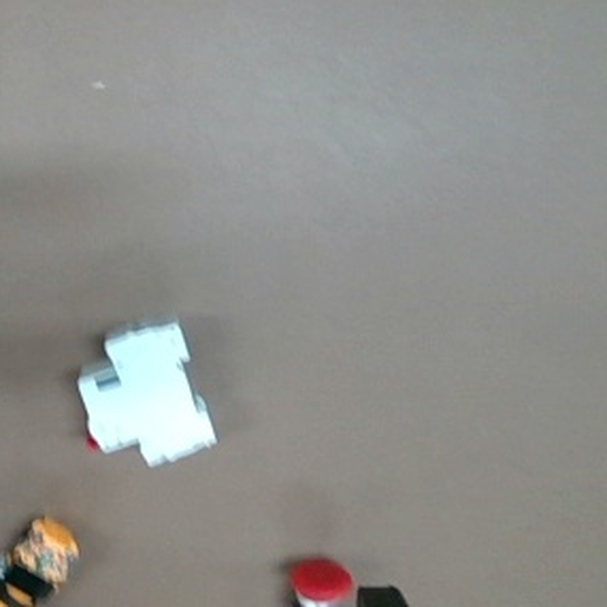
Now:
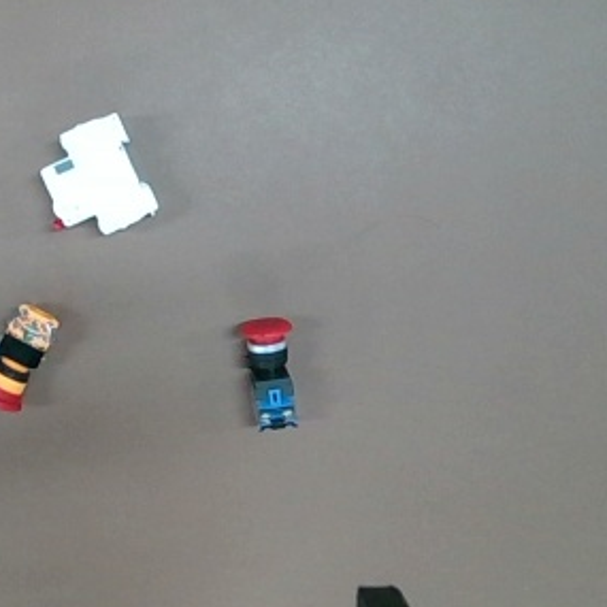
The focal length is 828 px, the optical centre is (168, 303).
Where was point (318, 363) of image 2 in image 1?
out of view
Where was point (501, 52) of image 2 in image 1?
out of view
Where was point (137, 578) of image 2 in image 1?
out of view
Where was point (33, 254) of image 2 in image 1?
[53, 461]
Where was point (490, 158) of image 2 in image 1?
[601, 403]
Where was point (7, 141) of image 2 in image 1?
[37, 329]
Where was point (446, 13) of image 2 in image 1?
[574, 235]
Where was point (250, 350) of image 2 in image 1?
[299, 602]
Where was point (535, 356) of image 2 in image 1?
out of view
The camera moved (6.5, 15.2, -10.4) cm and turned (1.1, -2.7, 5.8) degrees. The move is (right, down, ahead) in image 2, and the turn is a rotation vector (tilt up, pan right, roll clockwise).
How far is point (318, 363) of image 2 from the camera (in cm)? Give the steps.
Match in image 1: out of view, so can't triangulate
Depth by eye: about 63.4 cm
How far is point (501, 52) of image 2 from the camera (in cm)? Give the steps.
Match in image 1: out of view, so can't triangulate
Depth by eye: about 59.7 cm
